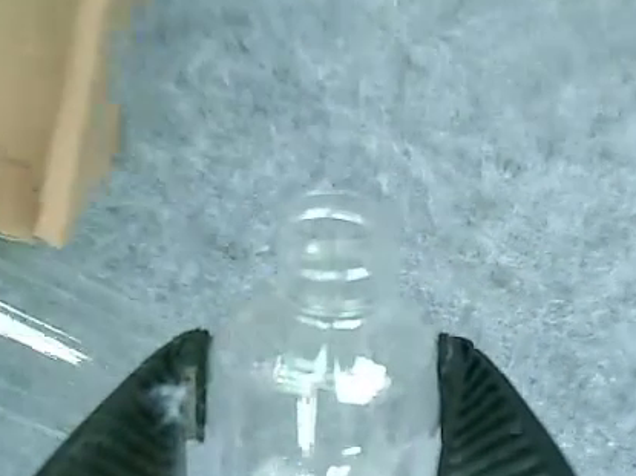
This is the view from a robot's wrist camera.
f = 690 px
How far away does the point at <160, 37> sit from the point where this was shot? 18.0 cm from the camera.
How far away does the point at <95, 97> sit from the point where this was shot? 15.1 cm from the camera.
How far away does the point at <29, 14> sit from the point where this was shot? 17.8 cm from the camera.
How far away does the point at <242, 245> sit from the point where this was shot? 20.1 cm from the camera.
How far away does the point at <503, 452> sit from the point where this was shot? 9.4 cm from the camera.
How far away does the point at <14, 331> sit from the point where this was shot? 21.3 cm from the camera.
